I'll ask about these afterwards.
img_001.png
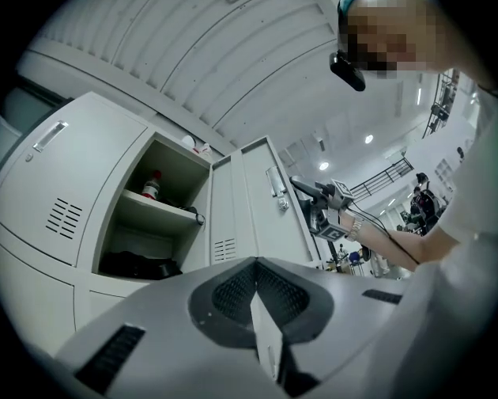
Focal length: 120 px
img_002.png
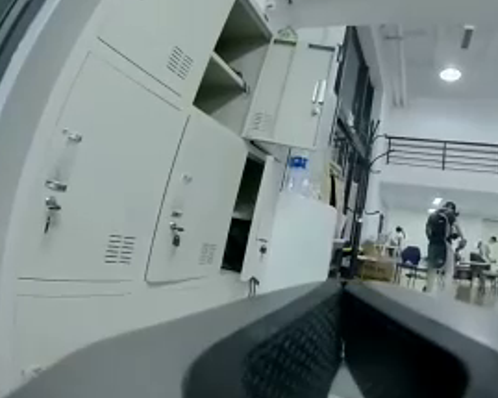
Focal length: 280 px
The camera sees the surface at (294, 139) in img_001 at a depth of 1.27 m.
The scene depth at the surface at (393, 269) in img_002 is 4.72 m.
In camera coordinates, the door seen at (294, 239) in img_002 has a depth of 1.21 m.
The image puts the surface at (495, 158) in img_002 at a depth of 4.67 m.
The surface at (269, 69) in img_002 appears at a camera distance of 0.93 m.
